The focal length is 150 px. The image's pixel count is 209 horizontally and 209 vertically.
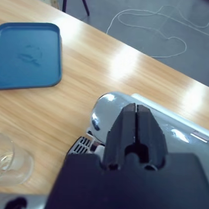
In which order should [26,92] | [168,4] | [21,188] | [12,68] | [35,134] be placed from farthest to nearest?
[168,4] > [12,68] > [26,92] > [35,134] > [21,188]

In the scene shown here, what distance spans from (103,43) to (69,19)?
0.151 meters

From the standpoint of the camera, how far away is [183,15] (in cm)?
212.2

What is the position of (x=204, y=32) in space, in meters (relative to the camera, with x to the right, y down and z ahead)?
(1.363, -0.993, 1.952)

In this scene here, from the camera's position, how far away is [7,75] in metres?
0.404

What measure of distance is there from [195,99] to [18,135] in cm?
44.1

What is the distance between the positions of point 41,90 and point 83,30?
0.848ft

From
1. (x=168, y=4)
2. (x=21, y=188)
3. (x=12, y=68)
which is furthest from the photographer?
(x=168, y=4)

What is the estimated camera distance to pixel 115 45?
50.2 cm

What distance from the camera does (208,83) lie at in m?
1.454

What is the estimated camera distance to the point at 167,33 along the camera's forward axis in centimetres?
185.7

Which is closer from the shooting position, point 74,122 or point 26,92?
point 74,122

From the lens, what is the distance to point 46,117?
0.353 metres

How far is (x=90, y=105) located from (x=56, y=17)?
35.3 cm

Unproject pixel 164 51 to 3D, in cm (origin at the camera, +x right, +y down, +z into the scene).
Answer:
(67.0, -59.7, 166.5)

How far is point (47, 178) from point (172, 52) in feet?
5.847

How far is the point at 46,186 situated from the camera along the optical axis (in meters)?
0.278

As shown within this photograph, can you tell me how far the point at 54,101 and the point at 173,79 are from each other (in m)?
0.337

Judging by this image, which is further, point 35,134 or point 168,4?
point 168,4

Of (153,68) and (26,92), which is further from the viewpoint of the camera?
(153,68)

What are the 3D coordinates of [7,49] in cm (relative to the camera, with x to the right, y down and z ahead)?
(-24.9, -14.3, 45.2)

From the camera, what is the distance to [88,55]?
1.535ft

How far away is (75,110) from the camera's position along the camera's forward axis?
36.6 centimetres
